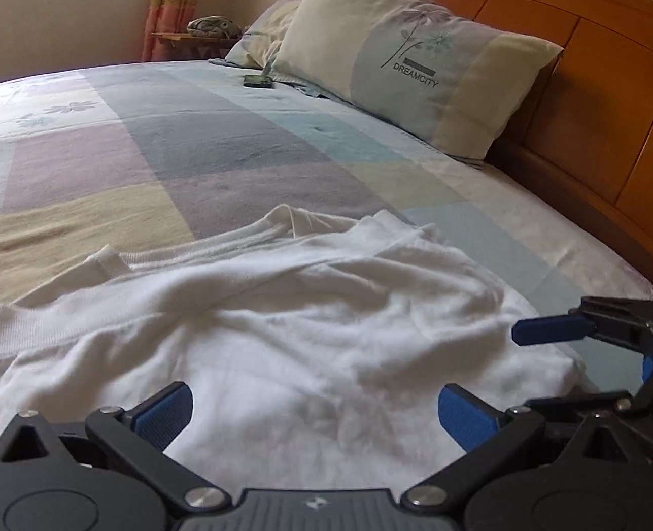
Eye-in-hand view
3D dist the white shirt at x=269, y=330 to the pillow at x=416, y=71: 68.1 centimeters
further back: the surface at x=624, y=343 or the pillow at x=416, y=71: the pillow at x=416, y=71
which nearer the white shirt at x=269, y=330 or the surface at x=243, y=206: the white shirt at x=269, y=330
camera range to the surface at x=547, y=179: 71.3 centimeters
